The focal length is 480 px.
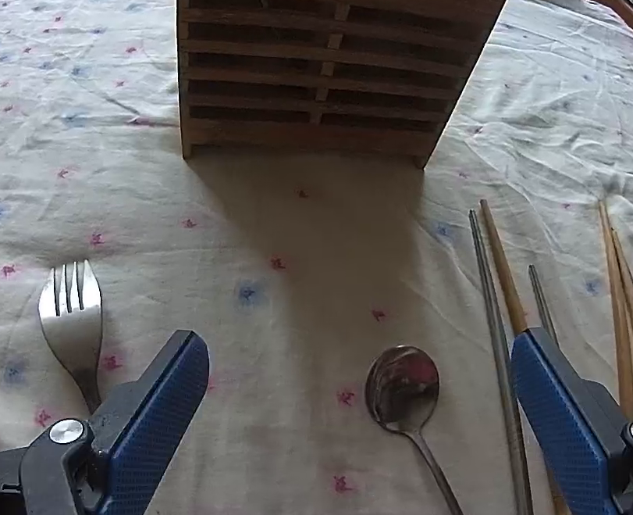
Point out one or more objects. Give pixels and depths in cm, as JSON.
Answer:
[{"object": "wooden slatted utensil holder", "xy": [328, 37], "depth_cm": 19.7}, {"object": "fork", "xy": [71, 311], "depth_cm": 17.6}, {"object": "metal spoon", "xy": [405, 384], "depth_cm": 18.5}]

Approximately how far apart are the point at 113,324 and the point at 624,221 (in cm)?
31.3

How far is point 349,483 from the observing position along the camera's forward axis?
0.556ft

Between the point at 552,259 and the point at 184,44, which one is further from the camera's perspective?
the point at 552,259

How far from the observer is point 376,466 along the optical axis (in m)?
0.17

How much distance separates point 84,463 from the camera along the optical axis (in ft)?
0.24

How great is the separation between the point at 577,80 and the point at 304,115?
0.993 feet

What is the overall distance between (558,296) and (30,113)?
31.9 cm

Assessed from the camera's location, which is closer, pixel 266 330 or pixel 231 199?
pixel 266 330

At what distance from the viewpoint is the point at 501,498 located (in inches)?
6.78

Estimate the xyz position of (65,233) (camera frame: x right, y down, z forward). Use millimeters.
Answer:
(-119, -9, 206)

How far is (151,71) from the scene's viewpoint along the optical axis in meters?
0.28

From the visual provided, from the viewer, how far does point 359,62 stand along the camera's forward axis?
209mm

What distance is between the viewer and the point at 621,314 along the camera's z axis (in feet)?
0.77

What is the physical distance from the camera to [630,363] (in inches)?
8.60

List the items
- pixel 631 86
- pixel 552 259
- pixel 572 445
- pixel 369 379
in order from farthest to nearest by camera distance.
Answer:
pixel 631 86
pixel 552 259
pixel 369 379
pixel 572 445

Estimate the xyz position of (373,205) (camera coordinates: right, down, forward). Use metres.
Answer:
(0.030, -0.027, 0.249)

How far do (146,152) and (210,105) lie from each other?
1.84 inches
